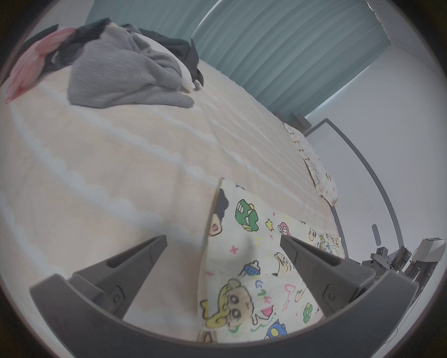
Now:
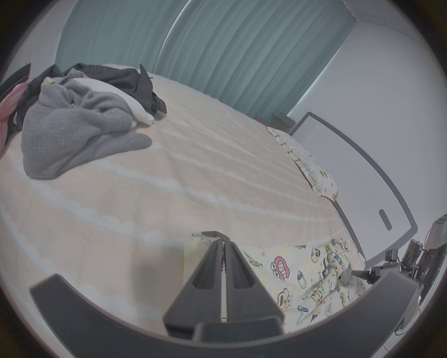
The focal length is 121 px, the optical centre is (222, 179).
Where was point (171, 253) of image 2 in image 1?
[208, 186]
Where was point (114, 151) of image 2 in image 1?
[163, 101]
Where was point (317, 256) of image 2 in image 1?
[313, 236]
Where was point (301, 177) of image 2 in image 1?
[307, 174]
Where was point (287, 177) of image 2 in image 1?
[296, 169]
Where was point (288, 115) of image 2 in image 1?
[305, 117]
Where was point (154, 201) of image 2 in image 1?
[197, 145]
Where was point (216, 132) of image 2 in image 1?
[242, 113]
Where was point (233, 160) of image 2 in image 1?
[255, 139]
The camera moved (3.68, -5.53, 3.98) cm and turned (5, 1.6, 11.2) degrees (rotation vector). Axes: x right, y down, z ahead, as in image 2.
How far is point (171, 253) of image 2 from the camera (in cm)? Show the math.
In image 1: (208, 186)
Lens distortion: too large to triangulate
Estimated depth ≈ 11.6 cm
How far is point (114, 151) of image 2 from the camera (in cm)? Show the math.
In image 1: (163, 101)
Lens distortion: too large to triangulate
Estimated depth ≈ 15.1 cm
